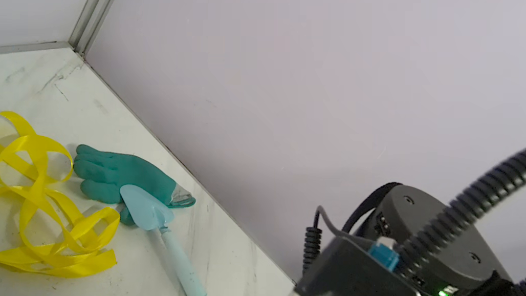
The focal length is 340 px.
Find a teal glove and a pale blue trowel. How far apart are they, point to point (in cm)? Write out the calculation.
Teal glove: at (109, 170), depth ≈ 51.5 cm
Pale blue trowel: at (150, 215), depth ≈ 50.5 cm
Offset in the image plane ≈ 8.8 cm
Depth offset = 51.5 - 50.5 = 1.0 cm
Straight-line distance = √(offset in the image plane² + depth offset²) = √(8.8² + 1.0²) = 8.9 cm
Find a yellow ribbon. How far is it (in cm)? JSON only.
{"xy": [92, 259], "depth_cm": 41.6}
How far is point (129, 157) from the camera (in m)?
0.572
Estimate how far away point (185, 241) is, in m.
0.558
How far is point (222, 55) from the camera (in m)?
0.647
